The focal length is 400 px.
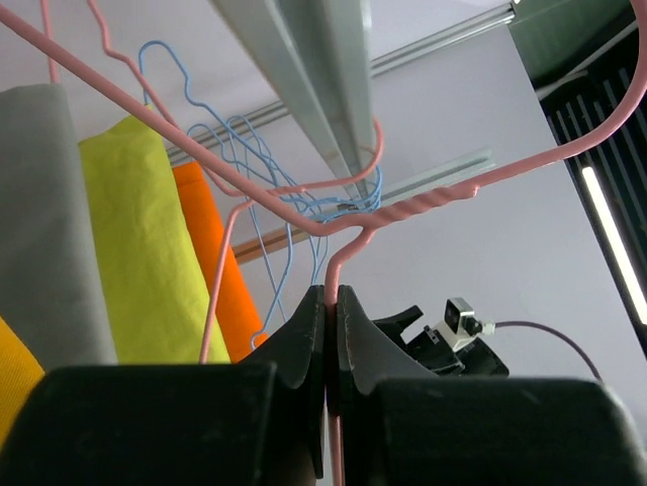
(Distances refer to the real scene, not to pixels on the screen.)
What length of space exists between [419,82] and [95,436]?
0.98 meters

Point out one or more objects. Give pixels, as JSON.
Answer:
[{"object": "pink hanger", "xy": [425, 197]}]

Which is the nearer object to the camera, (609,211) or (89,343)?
(89,343)

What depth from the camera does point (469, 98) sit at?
89.4 cm

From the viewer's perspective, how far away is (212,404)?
3.2 centimetres

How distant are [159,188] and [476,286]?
71.4 centimetres

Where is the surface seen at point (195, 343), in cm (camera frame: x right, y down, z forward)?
(-14.3, 10.8, 42.4)

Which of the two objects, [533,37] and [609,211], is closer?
[533,37]

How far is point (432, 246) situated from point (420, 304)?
13.4 centimetres

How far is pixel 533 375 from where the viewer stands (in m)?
0.88

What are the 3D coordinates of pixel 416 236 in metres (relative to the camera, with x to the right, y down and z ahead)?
(0.199, -0.016, 0.900)

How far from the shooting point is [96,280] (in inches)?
10.54

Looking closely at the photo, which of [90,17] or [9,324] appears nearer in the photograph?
[9,324]

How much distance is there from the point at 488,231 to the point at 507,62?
1.271ft

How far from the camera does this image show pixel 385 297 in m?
0.91

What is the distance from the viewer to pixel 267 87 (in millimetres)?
836

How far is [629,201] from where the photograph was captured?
85.99 inches

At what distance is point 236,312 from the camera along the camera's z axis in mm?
525
